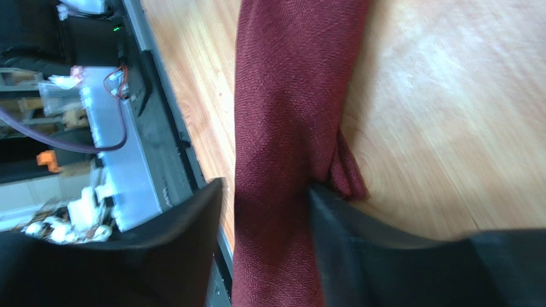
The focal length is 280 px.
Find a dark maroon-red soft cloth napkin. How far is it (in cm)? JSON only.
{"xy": [298, 34], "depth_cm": 12.0}
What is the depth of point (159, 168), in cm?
36.5
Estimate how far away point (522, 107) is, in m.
0.083
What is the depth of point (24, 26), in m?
0.282
